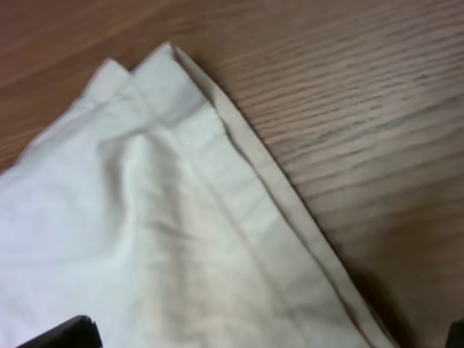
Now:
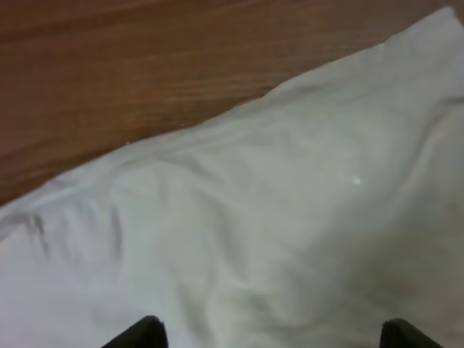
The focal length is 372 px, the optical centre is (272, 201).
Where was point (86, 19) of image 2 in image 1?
out of view
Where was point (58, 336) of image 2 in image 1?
out of view
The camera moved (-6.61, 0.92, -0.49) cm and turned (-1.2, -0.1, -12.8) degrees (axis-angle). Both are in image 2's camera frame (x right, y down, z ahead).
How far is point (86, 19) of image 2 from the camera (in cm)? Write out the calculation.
Match in image 1: out of view, so can't triangulate
Depth by eye ≈ 29.1 cm
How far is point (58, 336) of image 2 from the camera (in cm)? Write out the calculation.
Match in image 1: out of view, so can't triangulate
Depth by eye ≈ 29.9 cm
